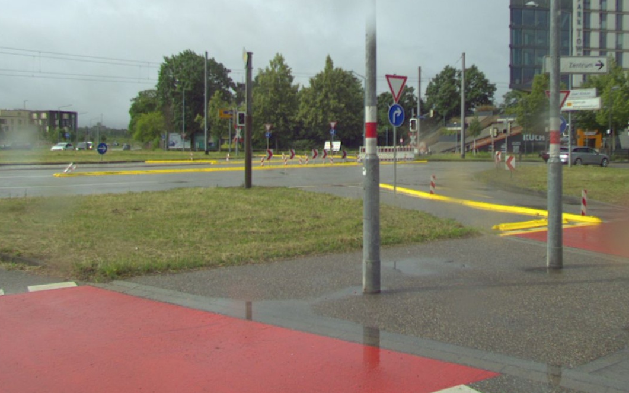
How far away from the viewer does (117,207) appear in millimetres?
11574

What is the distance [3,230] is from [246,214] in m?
3.88

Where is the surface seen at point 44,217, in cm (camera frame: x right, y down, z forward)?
(-459, 34, 1006)

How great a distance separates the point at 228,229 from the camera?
28.6 ft

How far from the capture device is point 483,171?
92.5 feet

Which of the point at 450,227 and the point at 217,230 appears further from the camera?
the point at 450,227

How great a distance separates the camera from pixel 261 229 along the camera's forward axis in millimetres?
8697

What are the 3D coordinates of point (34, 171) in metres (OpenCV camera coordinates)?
(-12.11, -1.09, 25.45)

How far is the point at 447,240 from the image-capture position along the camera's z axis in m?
8.64

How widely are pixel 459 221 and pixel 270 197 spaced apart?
15.2ft

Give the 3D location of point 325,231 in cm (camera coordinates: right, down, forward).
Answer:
(17, 48, 864)

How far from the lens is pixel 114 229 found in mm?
8736

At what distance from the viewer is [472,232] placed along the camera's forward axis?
9.11 meters

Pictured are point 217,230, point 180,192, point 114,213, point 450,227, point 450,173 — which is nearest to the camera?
point 217,230

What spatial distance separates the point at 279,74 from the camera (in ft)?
256

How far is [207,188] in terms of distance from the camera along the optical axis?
15.7 metres

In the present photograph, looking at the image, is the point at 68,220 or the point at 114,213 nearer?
the point at 68,220

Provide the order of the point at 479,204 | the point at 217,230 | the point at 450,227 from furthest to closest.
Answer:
the point at 479,204, the point at 450,227, the point at 217,230

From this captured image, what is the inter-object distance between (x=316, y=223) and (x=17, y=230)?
429 centimetres

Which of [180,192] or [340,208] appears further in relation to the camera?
[180,192]

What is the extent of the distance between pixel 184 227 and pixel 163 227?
32 centimetres

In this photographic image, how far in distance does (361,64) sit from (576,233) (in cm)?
570

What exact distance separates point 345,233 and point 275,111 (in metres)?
70.0
